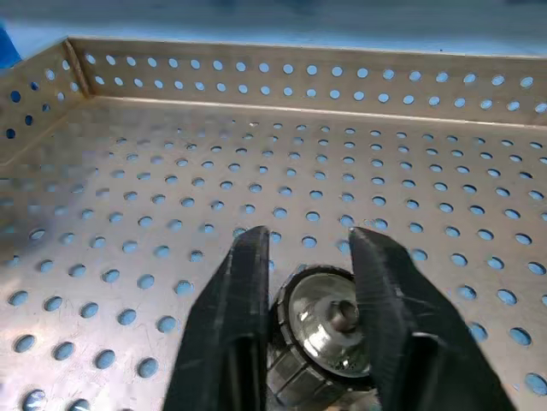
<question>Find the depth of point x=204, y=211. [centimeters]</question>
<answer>approximately 15.5 centimeters</answer>
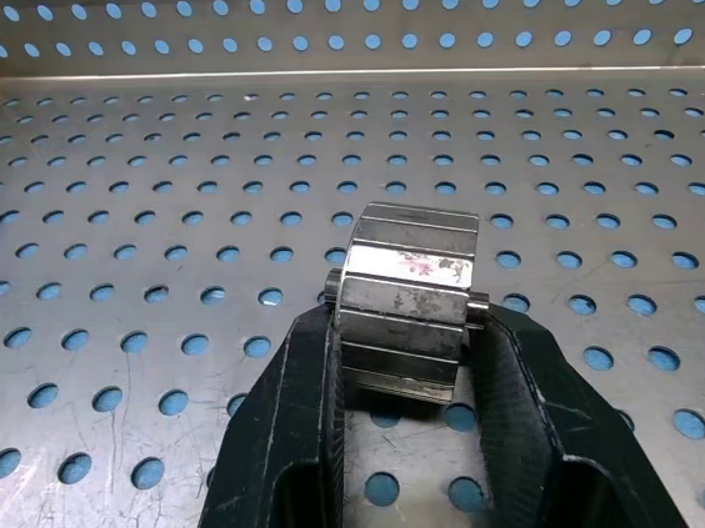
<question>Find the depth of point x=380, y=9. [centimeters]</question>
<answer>approximately 19.4 centimeters</answer>
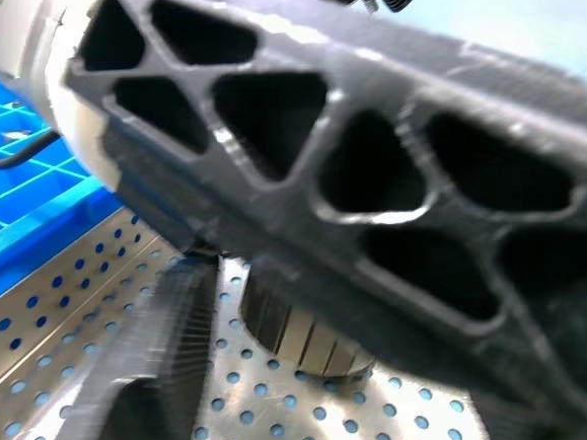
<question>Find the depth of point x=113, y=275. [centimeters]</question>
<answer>approximately 25.0 centimeters</answer>
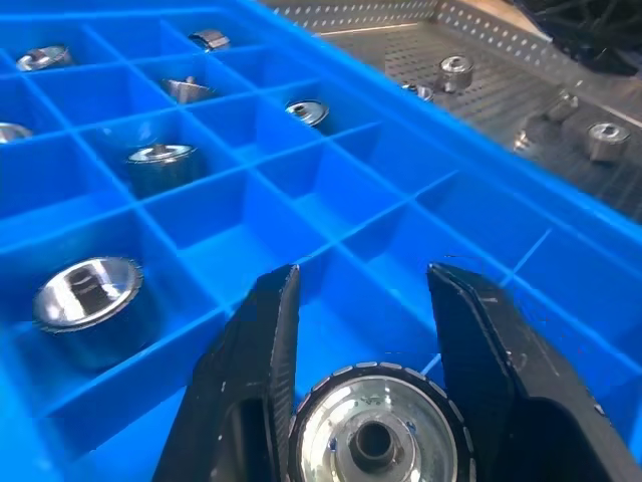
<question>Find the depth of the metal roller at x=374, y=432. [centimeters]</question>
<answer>approximately 8.0 centimeters</answer>
